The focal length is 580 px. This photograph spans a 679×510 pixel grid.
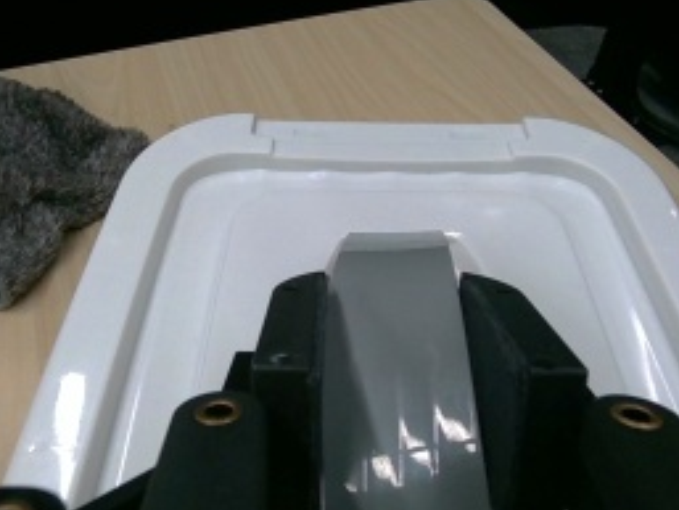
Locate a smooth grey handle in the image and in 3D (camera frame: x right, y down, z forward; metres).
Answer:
(397, 358), at (0.008, 0.015, 0.084)

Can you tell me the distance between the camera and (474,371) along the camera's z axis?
85mm

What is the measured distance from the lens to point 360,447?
77mm

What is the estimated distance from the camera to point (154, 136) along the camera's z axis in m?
0.404

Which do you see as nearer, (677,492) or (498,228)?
(677,492)

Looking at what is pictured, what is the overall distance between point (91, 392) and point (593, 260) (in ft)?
0.455

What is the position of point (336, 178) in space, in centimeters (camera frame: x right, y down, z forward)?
(-0.1, -2.4, 18.6)

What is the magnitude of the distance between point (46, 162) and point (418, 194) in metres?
0.267

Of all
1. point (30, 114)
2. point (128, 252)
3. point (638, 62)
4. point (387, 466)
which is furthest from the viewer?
point (638, 62)

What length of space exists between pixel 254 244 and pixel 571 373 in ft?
0.374

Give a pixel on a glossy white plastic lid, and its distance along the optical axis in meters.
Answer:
(173, 289), 0.152 meters

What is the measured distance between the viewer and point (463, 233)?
173mm

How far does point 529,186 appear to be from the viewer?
0.189 meters

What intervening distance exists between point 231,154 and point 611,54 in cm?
153.8

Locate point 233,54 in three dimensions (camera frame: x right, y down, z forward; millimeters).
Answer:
(-87, -165, 477)

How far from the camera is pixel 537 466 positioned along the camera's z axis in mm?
71

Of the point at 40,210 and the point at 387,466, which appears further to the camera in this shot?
the point at 40,210

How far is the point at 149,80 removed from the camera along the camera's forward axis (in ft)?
1.473

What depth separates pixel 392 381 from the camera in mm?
81
